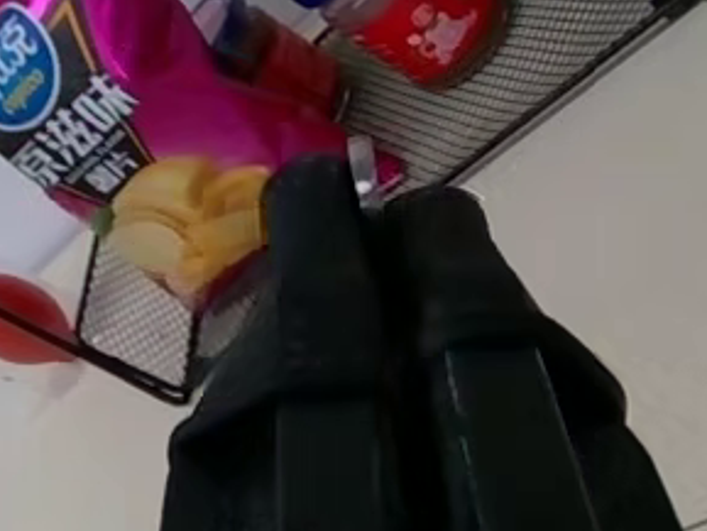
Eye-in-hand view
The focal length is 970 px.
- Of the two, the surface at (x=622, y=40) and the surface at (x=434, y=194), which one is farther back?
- the surface at (x=622, y=40)
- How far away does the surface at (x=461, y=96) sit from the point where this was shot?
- 412mm
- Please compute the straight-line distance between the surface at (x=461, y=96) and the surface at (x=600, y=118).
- 83mm
